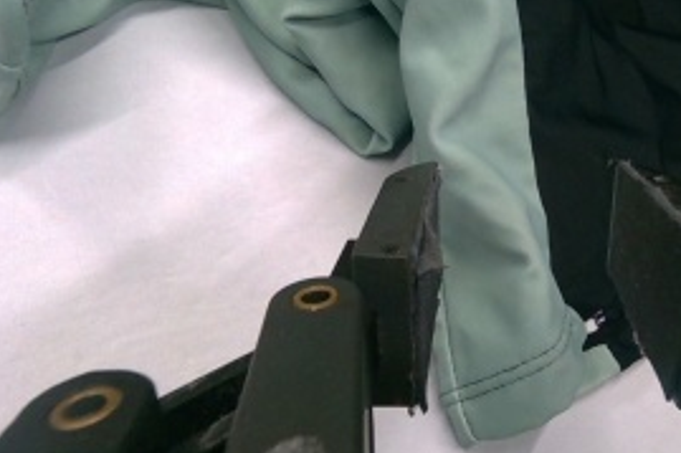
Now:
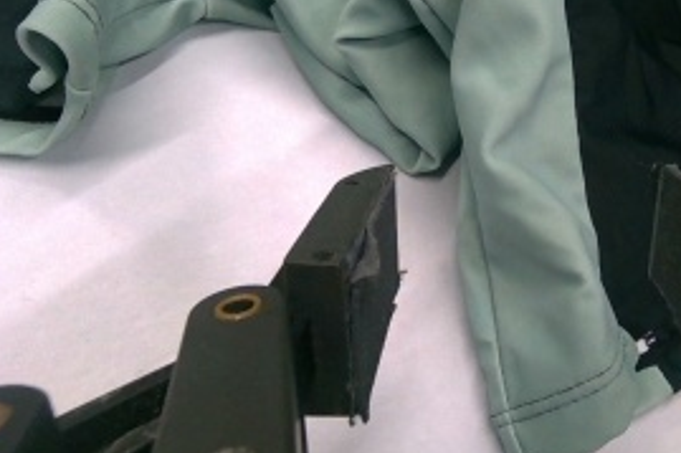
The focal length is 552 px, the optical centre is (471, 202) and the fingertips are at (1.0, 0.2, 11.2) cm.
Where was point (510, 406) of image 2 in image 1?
[458, 384]
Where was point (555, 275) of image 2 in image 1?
[502, 256]
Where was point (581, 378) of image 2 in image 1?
[526, 356]
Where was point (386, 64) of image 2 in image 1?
[336, 44]
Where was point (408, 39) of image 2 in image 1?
[358, 19]
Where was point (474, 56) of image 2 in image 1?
[423, 37]
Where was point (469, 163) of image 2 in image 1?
[419, 144]
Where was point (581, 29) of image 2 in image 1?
[531, 10]
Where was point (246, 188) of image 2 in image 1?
[194, 169]
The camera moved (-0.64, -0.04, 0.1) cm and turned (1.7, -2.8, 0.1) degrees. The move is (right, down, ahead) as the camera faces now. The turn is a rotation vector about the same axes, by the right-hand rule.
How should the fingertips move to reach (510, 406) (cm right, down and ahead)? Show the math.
Match in image 1: (458, 384)
Lens distortion: small
With the camera's turn undone = (458, 384) rotated by (-1.7, 2.8, -0.1) degrees = (485, 402)
Shift in x = 485 - 510 = -25 px
Pixels from centre = 485 - 471 = 14 px
Depth = (focal length · move right - pixels from centre · move ahead) / shift = (552 · (-0.64) - 14 · 0.1) / (-25) = (-353.28 - 1.4) / (-25) = -354.68 / (-25) = 14.2 cm
Right of the camera = (x - centre x) · depth / focal length = (510 - 471) · 14.2 / 552 = 1.0 cm
Down from the camera = (y - centre y) · depth / focal length = (406 - 202) · 14.2 / 552 = 5.2 cm
From the fingertips = (right, down, depth) - fingertips = (1.0, 5.2, 14.2) - (1.0, 0.2, 11.2) = (0.0, 5.0, 3.0) cm
Between the fingers? no
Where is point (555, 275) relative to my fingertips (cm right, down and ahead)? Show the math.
Match in image 1: (502, 256)
Lens distortion: small
With the camera's turn undone = (502, 256) rotated by (-1.7, 2.8, -0.1) degrees = (529, 273)
Shift in x = 529 - 555 = -26 px
Pixels from centre = 529 - 471 = 58 px
Depth = (focal length · move right - pixels from centre · move ahead) / shift = (552 · (-0.64) - 58 · 0.1) / (-26) = (-353.28 - 5.8) / (-26) = -359.08 / (-26) = 13.8 cm
Right of the camera = (x - centre x) · depth / focal length = (555 - 471) · 13.8 / 552 = 2.1 cm
Down from the camera = (y - centre y) · depth / focal length = (275 - 202) · 13.8 / 552 = 1.8 cm
From the fingertips = (right, down, depth) - fingertips = (2.1, 1.8, 13.8) - (1.0, 0.2, 11.2) = (1.1, 1.6, 2.6) cm
Between the fingers? no
